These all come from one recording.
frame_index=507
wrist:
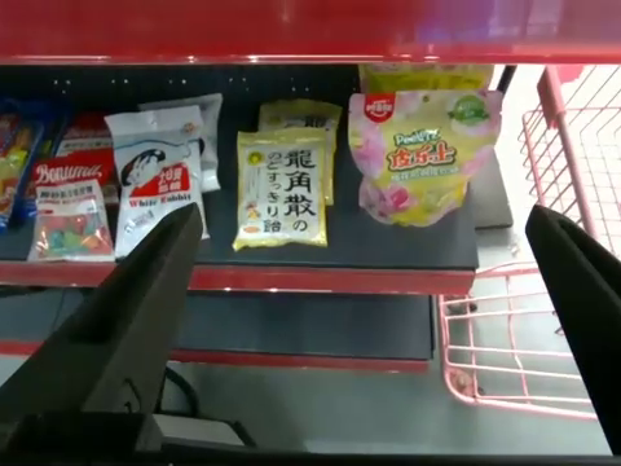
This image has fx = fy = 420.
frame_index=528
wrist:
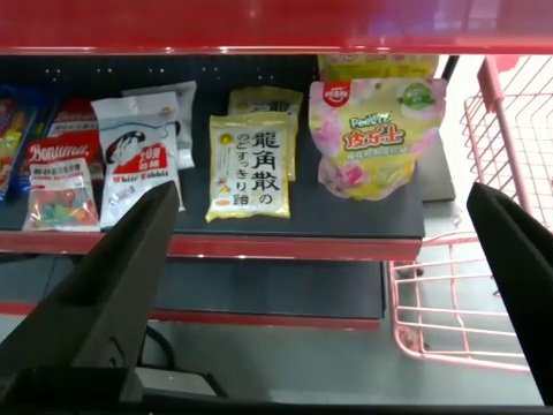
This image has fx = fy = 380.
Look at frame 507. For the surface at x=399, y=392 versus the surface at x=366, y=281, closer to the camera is the surface at x=366, y=281.
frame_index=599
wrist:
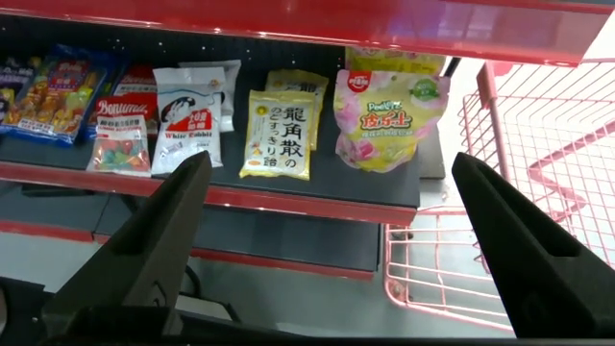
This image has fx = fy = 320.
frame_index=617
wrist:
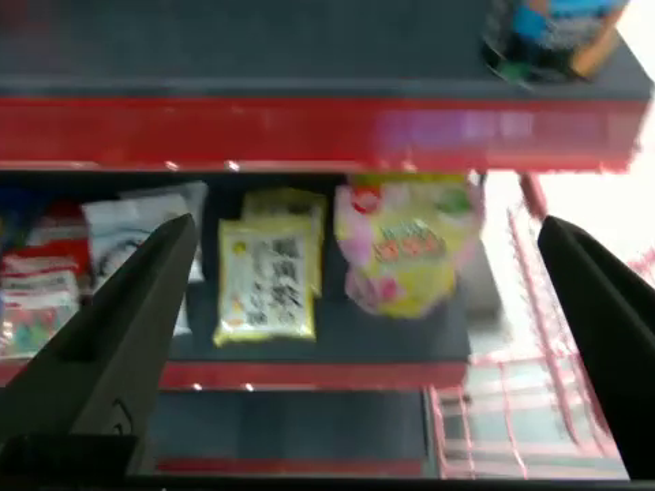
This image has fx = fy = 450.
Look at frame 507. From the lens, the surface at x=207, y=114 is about 662 millimetres away.
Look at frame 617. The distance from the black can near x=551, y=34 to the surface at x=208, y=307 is 527 millimetres.
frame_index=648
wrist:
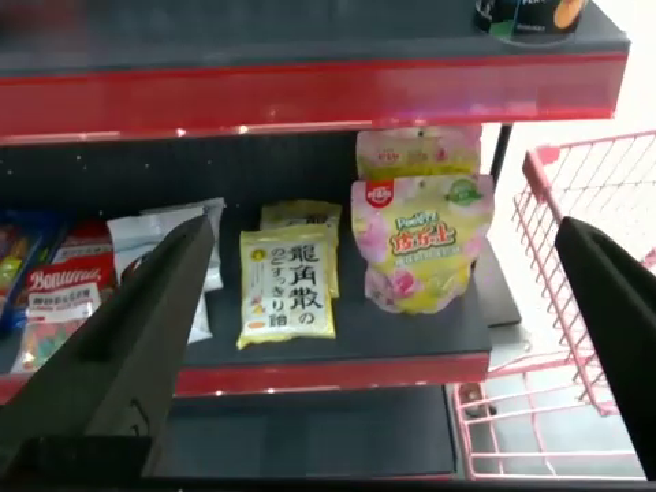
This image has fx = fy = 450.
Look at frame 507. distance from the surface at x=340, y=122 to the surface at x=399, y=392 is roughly 637 millimetres
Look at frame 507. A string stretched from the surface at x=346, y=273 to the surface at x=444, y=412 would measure 557 millimetres.
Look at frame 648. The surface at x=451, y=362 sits 596 millimetres from the camera.
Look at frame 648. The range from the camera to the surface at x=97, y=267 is 655 millimetres.
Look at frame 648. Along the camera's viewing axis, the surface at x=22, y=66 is 275 millimetres out.
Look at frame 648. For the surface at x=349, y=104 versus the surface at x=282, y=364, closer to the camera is the surface at x=349, y=104.
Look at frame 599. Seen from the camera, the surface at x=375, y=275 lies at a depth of 991 millimetres.
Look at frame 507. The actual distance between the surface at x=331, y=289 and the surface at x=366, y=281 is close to 51 millimetres.
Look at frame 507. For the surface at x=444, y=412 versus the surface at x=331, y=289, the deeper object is the surface at x=444, y=412.
